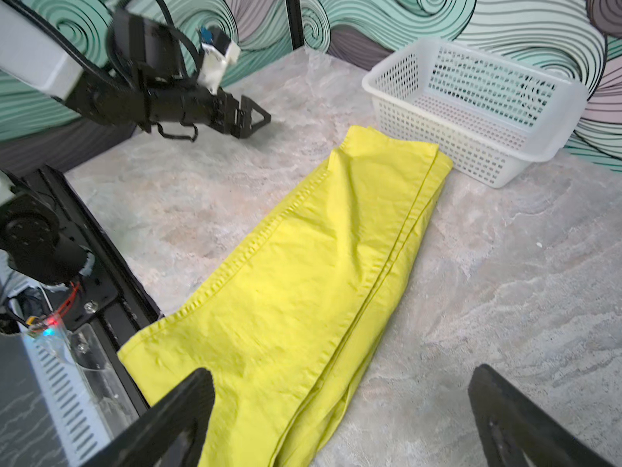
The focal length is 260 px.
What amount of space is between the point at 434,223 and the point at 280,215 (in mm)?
269

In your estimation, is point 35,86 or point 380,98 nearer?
point 35,86

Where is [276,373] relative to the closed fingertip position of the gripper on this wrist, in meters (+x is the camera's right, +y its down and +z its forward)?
(-0.051, 0.114, 0.240)

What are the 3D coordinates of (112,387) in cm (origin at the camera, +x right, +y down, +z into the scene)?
(-24.4, 17.8, 35.1)

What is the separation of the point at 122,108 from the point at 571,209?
0.730m

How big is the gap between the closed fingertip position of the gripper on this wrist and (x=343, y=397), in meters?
0.261

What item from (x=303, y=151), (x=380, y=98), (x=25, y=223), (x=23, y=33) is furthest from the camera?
(x=303, y=151)

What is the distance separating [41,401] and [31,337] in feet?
0.288

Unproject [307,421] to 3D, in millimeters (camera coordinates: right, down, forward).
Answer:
(-2, 202, 305)

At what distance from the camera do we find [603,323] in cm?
32.7

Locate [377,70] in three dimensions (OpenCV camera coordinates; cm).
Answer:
(13.8, -30.8, 51.8)

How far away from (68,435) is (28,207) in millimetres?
250

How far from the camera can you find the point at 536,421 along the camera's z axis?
0.207ft

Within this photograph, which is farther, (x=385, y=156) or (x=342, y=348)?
(x=385, y=156)

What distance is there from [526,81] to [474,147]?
220 millimetres

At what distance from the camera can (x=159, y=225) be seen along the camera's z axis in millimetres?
485

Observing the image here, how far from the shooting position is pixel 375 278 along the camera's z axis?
37.1 cm

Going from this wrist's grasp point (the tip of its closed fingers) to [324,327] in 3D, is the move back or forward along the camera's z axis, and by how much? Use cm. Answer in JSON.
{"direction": "forward", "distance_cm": 25.7}

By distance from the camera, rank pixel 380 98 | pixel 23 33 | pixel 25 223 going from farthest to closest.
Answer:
pixel 380 98, pixel 25 223, pixel 23 33

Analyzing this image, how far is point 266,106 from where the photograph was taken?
0.652 m

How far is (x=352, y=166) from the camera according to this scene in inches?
19.93

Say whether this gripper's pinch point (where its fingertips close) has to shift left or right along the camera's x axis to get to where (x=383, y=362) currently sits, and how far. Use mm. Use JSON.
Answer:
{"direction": "right", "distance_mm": 87}

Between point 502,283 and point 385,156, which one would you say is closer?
point 502,283

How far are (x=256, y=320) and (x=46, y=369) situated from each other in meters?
0.264

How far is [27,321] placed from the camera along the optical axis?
0.394 m

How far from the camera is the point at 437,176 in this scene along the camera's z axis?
0.448 meters

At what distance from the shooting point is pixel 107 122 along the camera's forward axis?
376mm
